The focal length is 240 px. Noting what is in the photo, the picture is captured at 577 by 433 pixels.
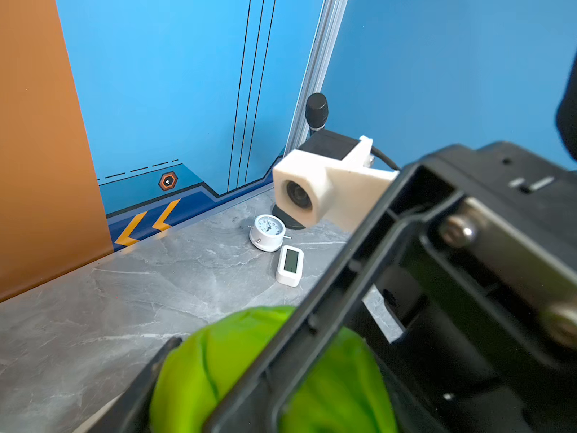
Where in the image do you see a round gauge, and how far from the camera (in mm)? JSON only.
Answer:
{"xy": [267, 230], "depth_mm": 597}

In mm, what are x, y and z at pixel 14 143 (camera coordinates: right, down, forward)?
(-371, -92, 291)

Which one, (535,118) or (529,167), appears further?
(535,118)

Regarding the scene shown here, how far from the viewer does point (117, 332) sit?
14.80 inches

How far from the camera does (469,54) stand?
53.2cm

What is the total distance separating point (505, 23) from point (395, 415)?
2.242ft

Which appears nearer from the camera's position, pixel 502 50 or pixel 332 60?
pixel 502 50

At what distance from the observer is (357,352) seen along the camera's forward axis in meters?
0.081

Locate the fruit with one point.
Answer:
[224, 367]

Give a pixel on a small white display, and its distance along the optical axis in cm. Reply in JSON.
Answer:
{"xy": [289, 264], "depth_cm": 55.2}

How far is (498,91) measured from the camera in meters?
0.528

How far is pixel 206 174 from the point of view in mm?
608

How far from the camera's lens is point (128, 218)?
0.490 meters

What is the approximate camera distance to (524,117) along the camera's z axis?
20.55 inches

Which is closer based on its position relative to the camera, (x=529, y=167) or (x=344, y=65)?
(x=529, y=167)

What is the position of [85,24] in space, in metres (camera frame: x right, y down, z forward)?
(-0.269, -0.238, 0.291)

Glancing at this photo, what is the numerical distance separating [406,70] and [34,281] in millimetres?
883

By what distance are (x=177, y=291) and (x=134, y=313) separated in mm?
79

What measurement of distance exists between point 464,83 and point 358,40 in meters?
0.263

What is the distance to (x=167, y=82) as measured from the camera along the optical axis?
1.359 feet
